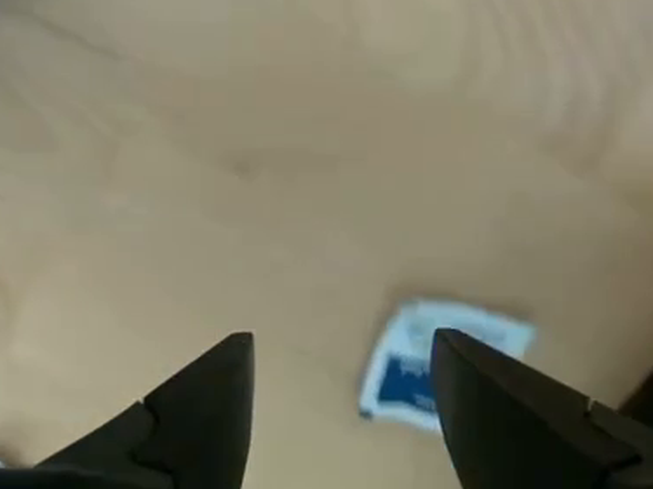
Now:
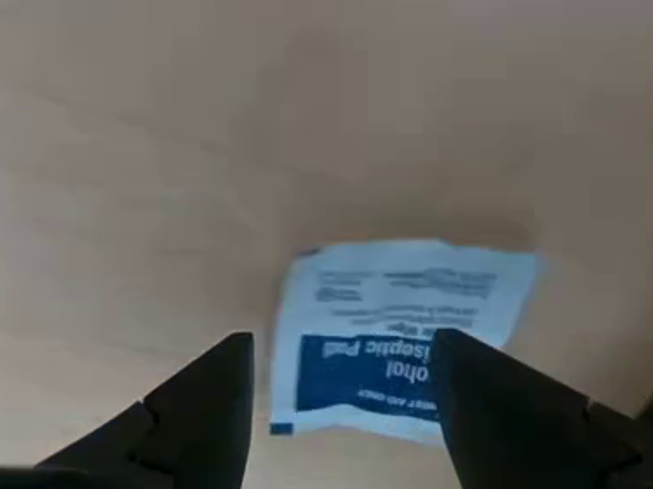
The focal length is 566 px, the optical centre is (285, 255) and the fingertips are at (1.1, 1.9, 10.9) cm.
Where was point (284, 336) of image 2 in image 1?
[378, 358]
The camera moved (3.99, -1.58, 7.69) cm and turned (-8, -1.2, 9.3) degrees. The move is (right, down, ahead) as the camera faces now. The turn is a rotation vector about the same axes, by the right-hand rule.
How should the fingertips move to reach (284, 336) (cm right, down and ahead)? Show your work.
Match in image 1: (378, 358)
Lens distortion: small
Corrected for the turn = (378, 358) rotated by (8, 1.2, -9.3) degrees = (398, 261)
Disparity in x = 398 - 284 = 114 px
Pixels from centre = 398 - 285 = 113 px
Depth = (focal length * move right - pixels from centre * move ahead) / disparity = (566 * 3.99 - 113 * 7.69) / 114 = (2258.34 - 868.97) / 114 = 1389.37 / 114 = 12.2 cm
Right of the camera = (x - centre x) * depth / focal length = (284 - 285) * 12.2 / 566 = 0.0 cm
Down from the camera = (y - centre y) * depth / focal length = (336 - 255) * 12.2 / 566 = 1.7 cm
Offset = (right, down, depth) - fingertips = (0.0, 1.7, 12.2) - (1.1, 1.9, 10.9) = (-1.1, -0.2, 1.3) cm
Between the fingers? maybe
